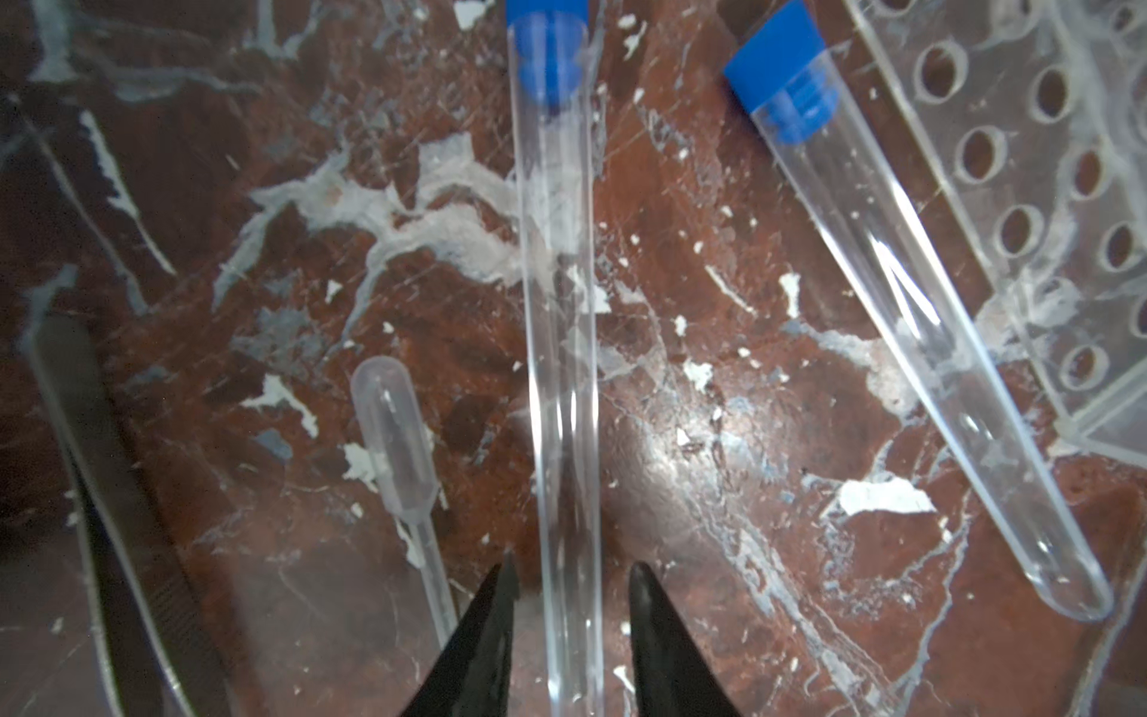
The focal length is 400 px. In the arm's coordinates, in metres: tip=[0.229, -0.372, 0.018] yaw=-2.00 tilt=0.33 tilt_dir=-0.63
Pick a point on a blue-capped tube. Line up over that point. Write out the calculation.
Blue-capped tube: at (562, 311)
Where the gripper would land: (565, 566)
Offset right in the image ≈ -0.001 m
Offset up in the image ≈ 0.060 m
Image right, in the arm's axes = (cos(yaw), sin(yaw)) = (cos(-2.00), sin(-2.00)) = (-0.416, -0.909)
Image up, in the arm's axes = (-sin(yaw), cos(yaw)) = (0.909, -0.416)
Move = offset right · image right + offset up · image up = -0.001 · (-0.416, -0.909) + 0.060 · (0.909, -0.416) = (0.055, -0.024) m
Target = tip + move = (0.229, -0.372) + (0.055, -0.024) = (0.284, -0.396) m
Distance to move = √(0.055² + (-0.024)²) = 0.060 m
Already lined up (within 0.02 m)? 0.060 ≥ 0.02, so no
